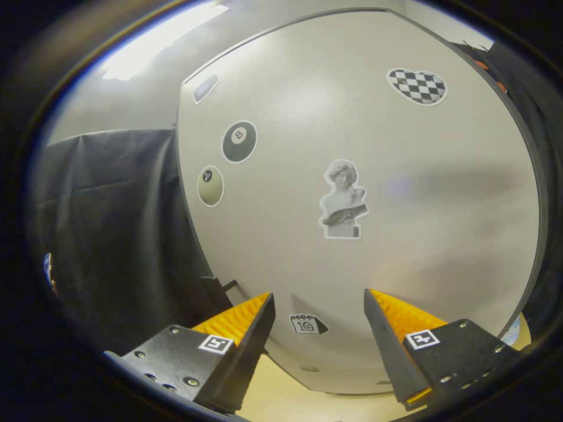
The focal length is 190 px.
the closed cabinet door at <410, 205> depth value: 9.3 centimeters
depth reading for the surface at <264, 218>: 15.7 centimeters
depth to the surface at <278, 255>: 15.8 centimeters
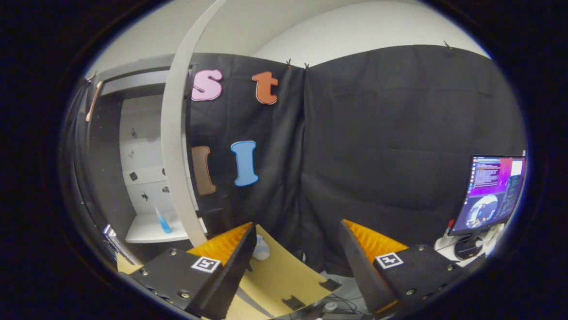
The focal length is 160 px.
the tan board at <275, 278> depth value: 45.6 centimeters
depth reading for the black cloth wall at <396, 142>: 56.9 centimeters
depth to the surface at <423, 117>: 45.5 centimeters
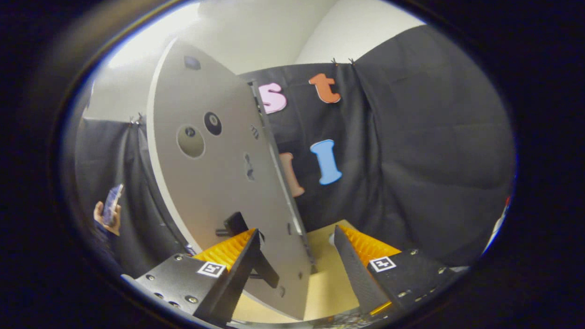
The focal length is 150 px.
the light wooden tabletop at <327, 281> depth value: 44.8 centimeters
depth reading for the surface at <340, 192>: 95.4 centimeters
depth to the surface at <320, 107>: 89.2 centimeters
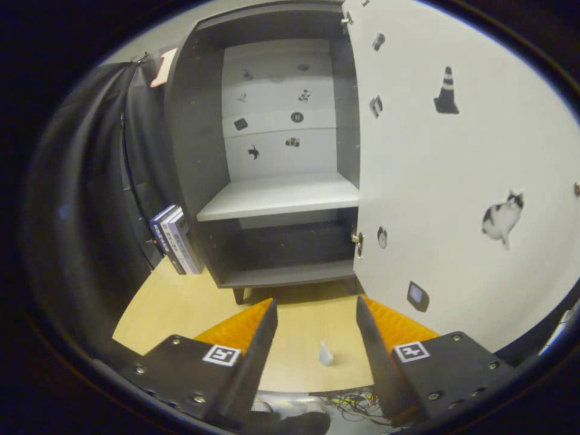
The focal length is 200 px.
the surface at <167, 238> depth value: 51.2 centimeters
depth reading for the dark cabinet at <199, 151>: 39.6 centimeters
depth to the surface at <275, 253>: 52.1 centimeters
